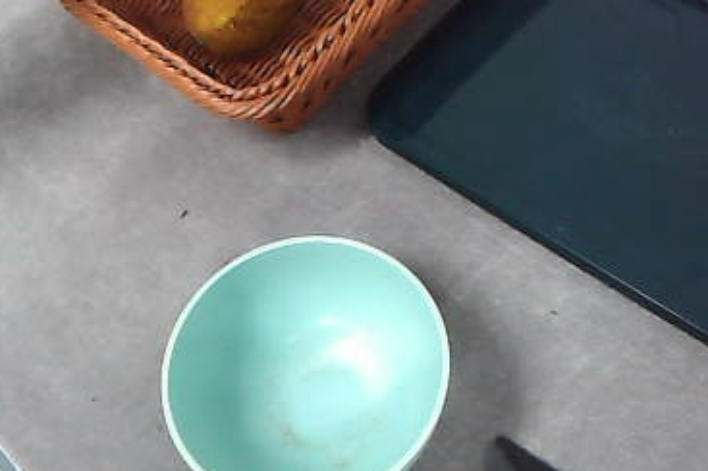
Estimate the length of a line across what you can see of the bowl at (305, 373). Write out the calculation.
Actual span ~ 12.1 cm
Opposite edges: (161, 375), (448, 375)
Apparent span = 448 - 161 = 287 px
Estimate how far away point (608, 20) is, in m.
0.452
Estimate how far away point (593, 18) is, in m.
0.454
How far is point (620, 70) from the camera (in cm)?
43.5
